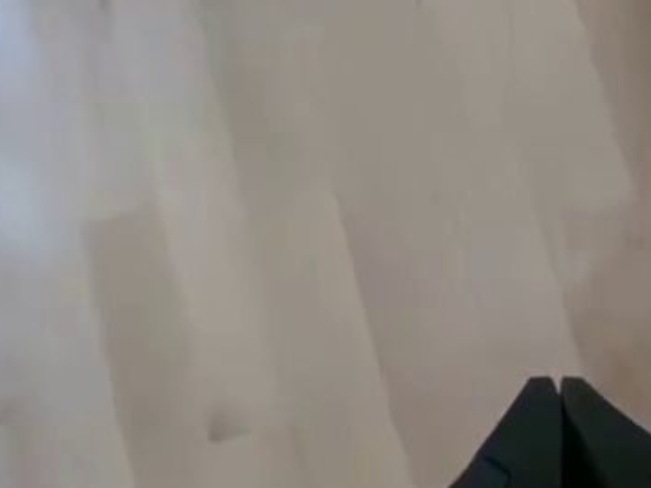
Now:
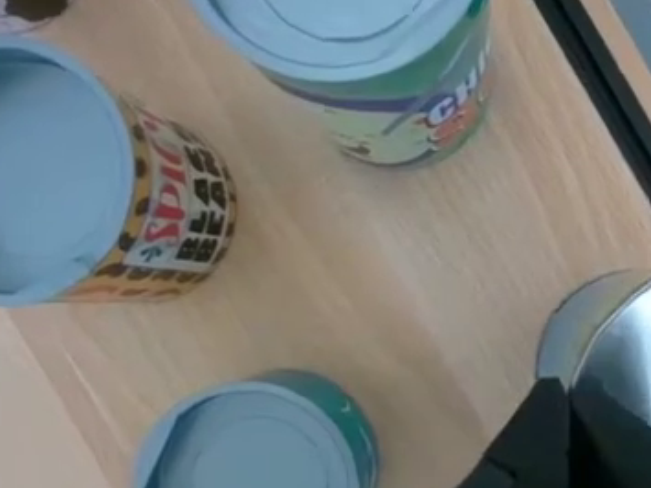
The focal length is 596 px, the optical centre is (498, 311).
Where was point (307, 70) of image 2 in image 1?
out of view
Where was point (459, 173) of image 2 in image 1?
out of view
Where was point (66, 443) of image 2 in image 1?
[591, 126]
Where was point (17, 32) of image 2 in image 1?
out of view
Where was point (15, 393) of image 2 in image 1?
[560, 80]
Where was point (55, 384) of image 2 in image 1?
[595, 79]
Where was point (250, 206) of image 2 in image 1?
out of view
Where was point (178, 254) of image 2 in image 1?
out of view
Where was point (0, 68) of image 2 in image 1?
out of view
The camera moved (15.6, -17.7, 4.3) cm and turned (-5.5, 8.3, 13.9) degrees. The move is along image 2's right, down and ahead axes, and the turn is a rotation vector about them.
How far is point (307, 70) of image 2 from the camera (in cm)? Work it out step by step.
In image 1: out of view, so can't triangulate
Depth: about 12.0 cm
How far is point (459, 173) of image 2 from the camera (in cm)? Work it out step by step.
In image 1: out of view, so can't triangulate
Depth: about 19.8 cm
